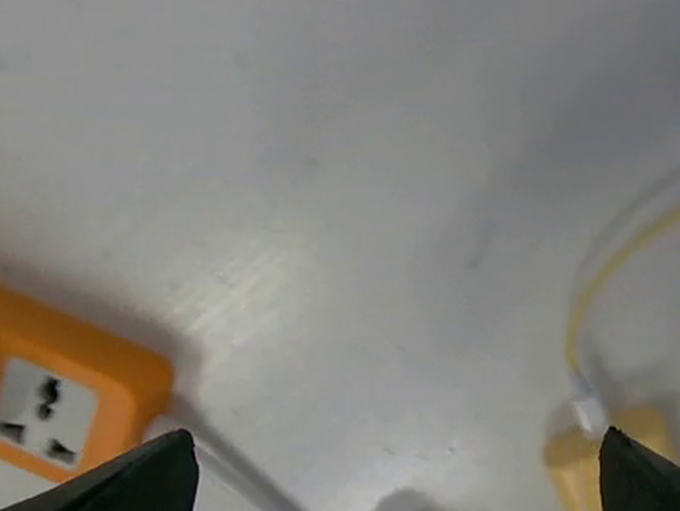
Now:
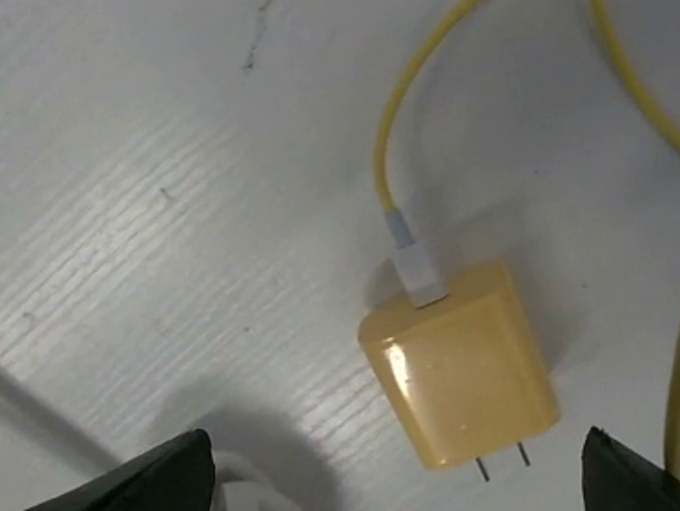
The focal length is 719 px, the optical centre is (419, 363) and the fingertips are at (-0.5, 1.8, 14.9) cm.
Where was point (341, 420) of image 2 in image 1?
out of view
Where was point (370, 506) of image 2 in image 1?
out of view
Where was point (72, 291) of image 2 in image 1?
[324, 419]
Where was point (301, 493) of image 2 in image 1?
out of view
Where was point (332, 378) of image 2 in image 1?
[516, 490]
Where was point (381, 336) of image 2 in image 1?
[558, 457]
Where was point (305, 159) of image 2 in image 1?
[509, 331]
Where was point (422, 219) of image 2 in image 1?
[594, 375]
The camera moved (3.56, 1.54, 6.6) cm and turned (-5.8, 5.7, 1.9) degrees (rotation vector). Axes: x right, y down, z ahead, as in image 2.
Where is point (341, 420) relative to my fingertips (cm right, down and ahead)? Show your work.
Match in image 1: out of view, so can't triangulate
Depth ~ 21.7 cm
Right of the camera = (x - centre x) * depth / focal length = (341 - 419) * 21.7 / 719 = -2.4 cm
Down from the camera = (y - centre y) * depth / focal length = (420 - 363) * 21.7 / 719 = 1.7 cm
Offset = (right, down, depth) - fingertips = (-2.4, 1.7, 21.7) - (-0.5, 1.8, 14.9) = (-1.9, -0.1, 6.8) cm
Between the fingers? no
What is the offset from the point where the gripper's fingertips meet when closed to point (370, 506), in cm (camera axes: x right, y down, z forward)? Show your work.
Match in image 1: out of view, so can't triangulate
Depth ~ 22.9 cm
Right of the camera = (x - centre x) * depth / focal length = (370 - 419) * 22.9 / 719 = -1.6 cm
Down from the camera = (y - centre y) * depth / focal length = (506 - 363) * 22.9 / 719 = 4.6 cm
Offset = (right, down, depth) - fingertips = (-1.6, 4.6, 22.9) - (-0.5, 1.8, 14.9) = (-1.1, 2.8, 8.0) cm
Between the fingers? no
